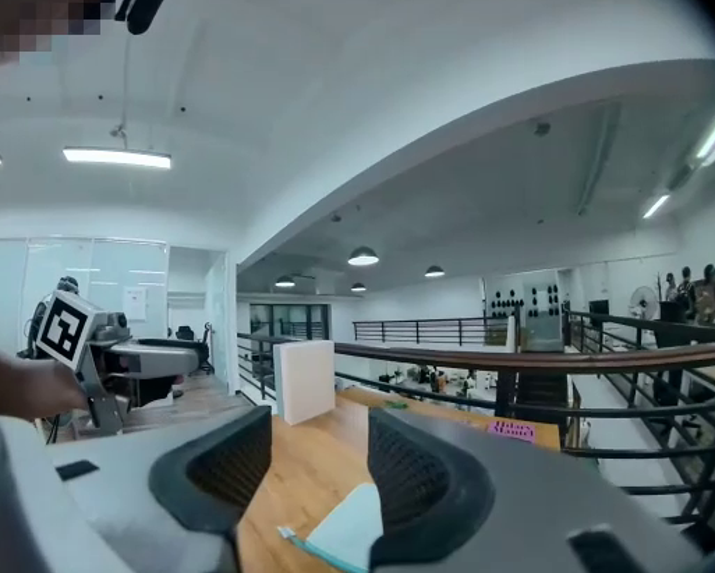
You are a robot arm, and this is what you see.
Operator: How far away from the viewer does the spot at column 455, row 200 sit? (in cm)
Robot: 401.7 cm
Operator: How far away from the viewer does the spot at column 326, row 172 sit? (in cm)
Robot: 161.5 cm
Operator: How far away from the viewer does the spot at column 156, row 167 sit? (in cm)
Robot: 201.2 cm
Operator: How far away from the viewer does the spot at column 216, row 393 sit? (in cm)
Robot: 265.2 cm
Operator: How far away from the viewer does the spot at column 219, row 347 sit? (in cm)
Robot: 309.6 cm
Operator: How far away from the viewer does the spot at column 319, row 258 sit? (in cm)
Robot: 619.2 cm
